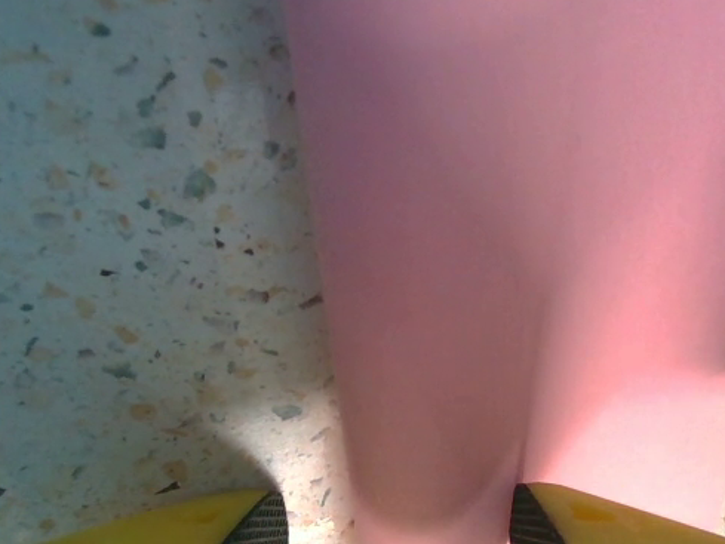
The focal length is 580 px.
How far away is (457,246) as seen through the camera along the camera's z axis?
79 millimetres

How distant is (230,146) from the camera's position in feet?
0.222

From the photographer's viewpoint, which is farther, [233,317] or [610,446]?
[610,446]

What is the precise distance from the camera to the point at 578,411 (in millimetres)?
101

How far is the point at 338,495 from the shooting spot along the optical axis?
9.3 centimetres

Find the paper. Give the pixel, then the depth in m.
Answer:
(547, 209), 0.082 m

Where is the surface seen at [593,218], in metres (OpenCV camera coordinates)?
(0.035, -0.008, 0.086)

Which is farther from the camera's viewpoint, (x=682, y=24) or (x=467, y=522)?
(x=467, y=522)

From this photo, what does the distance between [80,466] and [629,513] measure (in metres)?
0.073

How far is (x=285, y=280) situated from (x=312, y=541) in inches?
1.90

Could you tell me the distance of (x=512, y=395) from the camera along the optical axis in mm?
93

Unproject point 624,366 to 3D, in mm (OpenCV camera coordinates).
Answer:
(47, 17, 101)

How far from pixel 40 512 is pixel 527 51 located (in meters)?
0.088

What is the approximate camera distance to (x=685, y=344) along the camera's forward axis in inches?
4.14

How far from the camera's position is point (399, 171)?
0.239 ft

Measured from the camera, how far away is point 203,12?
62 mm

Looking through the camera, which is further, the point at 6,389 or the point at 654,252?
the point at 654,252

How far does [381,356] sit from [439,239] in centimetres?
1.9
